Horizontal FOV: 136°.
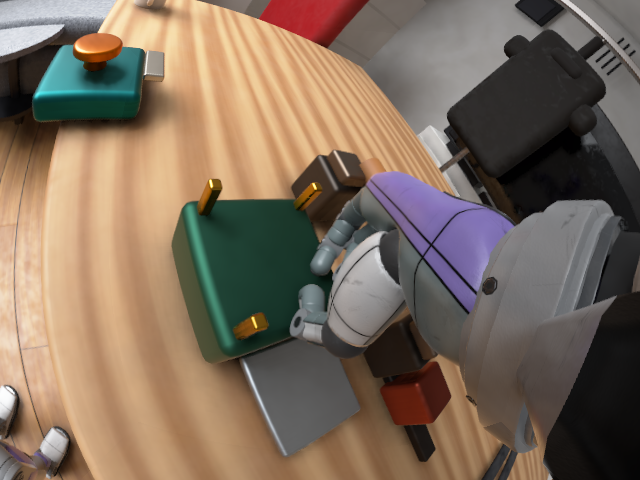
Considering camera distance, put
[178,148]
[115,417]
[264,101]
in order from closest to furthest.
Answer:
1. [115,417]
2. [178,148]
3. [264,101]

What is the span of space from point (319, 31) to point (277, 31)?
8.80 inches

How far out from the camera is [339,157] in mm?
255

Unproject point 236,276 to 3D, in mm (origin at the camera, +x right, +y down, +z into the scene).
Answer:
(-48, 21, 148)

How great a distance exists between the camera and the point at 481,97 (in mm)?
868

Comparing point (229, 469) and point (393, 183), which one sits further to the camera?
point (229, 469)

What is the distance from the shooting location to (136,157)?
20.0cm

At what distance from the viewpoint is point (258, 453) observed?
14.7 centimetres

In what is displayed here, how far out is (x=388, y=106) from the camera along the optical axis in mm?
798

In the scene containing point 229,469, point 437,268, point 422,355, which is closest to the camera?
point 437,268

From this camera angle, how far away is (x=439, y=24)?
1.700 meters

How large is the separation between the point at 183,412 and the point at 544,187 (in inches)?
55.61

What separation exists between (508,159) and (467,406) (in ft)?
3.077

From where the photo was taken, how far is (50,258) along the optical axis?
0.121 metres

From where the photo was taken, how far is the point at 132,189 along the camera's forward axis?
0.612 feet

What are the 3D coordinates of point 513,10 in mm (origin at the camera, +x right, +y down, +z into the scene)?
(1571, -1863, 1191)

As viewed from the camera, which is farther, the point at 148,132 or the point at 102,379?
the point at 148,132

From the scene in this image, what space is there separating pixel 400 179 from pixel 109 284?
0.193 m

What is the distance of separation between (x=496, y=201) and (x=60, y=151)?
1.454m

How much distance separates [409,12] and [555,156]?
1.167 metres

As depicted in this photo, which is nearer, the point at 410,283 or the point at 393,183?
the point at 410,283

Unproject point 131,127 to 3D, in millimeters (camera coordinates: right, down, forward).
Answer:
(-191, -114, 209)

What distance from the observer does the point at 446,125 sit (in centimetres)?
189.0
